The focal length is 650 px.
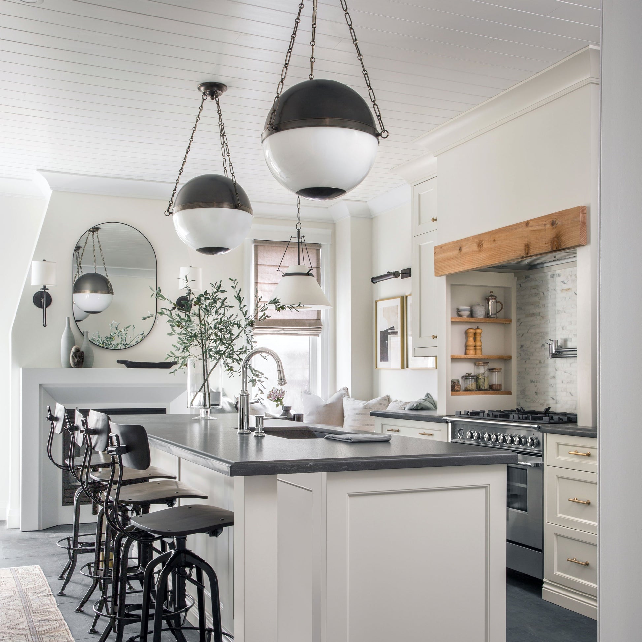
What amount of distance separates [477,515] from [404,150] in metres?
3.34

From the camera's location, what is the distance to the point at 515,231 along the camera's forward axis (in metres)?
3.81

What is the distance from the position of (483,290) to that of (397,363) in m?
1.66

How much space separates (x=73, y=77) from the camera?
3604 mm

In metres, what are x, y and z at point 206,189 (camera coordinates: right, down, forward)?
(-0.55, -0.64, 3.13)

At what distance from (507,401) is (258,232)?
3190 mm

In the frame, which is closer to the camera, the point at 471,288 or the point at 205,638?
the point at 205,638

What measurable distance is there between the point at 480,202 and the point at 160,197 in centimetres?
310

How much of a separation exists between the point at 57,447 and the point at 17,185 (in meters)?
2.31

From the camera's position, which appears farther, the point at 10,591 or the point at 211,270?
the point at 211,270

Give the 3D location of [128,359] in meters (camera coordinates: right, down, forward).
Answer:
(-1.72, 0.35, 5.79)

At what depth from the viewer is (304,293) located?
415 cm

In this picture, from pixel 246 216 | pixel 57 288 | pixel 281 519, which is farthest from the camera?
pixel 57 288

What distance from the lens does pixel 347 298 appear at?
6676mm

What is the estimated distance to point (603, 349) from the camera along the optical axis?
34cm

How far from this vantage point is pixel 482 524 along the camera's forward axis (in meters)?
2.13

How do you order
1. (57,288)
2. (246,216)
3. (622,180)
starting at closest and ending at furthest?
1. (622,180)
2. (246,216)
3. (57,288)

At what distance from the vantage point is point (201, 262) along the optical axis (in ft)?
20.9

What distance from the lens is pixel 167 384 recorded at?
225 inches

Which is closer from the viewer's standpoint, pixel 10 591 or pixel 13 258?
pixel 10 591

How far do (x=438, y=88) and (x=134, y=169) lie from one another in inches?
108

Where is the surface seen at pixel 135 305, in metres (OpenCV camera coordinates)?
(-1.66, -0.14, 5.82)

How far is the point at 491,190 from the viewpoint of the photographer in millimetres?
4070
